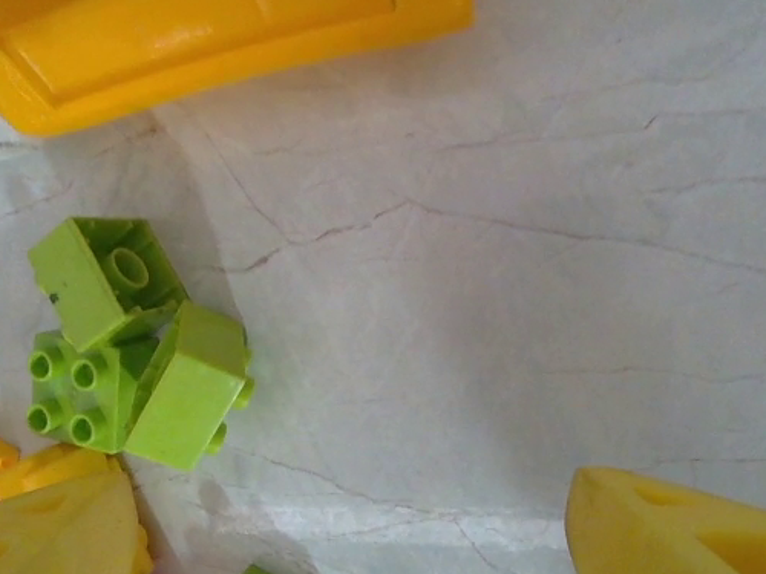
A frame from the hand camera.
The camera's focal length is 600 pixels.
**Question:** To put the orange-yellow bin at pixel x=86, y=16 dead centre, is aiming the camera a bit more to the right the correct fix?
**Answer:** no

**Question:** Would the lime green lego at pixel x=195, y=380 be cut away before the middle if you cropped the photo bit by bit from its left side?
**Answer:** yes

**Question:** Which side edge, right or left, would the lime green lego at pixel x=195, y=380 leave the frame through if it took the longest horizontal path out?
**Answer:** right

